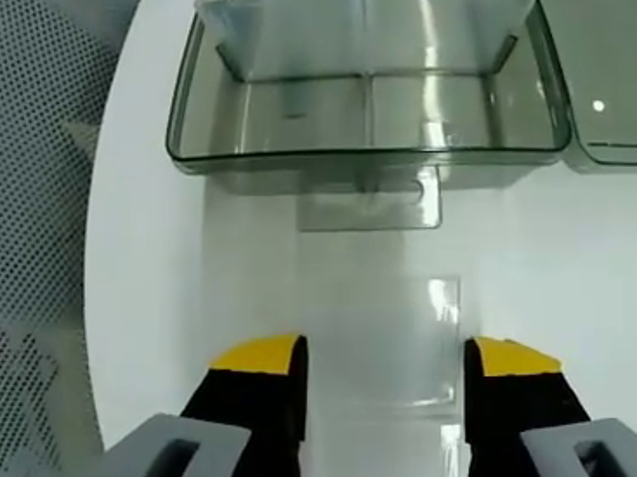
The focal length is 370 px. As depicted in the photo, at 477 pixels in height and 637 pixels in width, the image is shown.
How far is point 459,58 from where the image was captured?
123 mm

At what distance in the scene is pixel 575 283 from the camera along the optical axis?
11.5 cm

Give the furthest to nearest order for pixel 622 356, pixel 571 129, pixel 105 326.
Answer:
pixel 105 326 → pixel 622 356 → pixel 571 129

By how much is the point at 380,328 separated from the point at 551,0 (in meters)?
0.15

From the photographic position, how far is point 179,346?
0.451 ft

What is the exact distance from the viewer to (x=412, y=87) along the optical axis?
133 mm

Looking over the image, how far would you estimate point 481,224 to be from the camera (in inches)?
4.89

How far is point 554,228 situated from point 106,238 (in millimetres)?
189

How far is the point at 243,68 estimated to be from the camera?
0.14 m

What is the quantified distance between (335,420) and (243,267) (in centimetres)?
6.6

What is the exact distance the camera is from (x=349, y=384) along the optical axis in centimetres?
12.6

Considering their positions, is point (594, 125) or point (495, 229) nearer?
point (594, 125)

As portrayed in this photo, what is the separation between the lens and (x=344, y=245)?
132 mm

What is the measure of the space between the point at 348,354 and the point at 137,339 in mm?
89

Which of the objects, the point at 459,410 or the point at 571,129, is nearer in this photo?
the point at 571,129

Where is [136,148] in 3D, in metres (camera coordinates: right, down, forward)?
(-0.086, -0.037, 0.151)

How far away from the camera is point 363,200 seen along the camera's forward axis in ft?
0.43

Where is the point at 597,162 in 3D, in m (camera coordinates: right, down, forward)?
(0.081, -0.020, 0.082)

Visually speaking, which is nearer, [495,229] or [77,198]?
[495,229]

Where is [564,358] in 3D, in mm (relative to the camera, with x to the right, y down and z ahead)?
(90, 51, 113)

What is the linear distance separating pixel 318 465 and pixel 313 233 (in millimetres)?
92

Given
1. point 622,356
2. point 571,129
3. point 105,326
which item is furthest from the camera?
point 105,326

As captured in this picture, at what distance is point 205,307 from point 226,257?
0.86 inches
